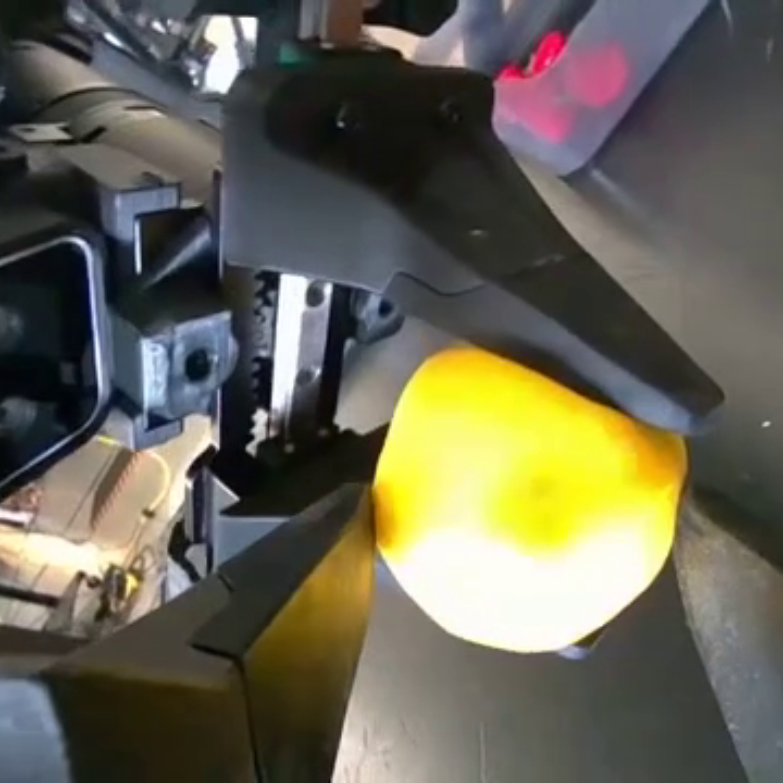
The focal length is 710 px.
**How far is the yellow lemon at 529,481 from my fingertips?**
Approximately 0.6 in.

